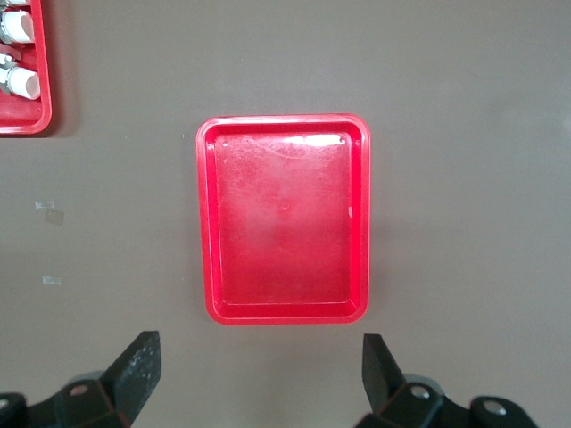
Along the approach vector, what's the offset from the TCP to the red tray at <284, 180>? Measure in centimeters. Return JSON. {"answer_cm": 41.0}
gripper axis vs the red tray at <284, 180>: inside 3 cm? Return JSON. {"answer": false}
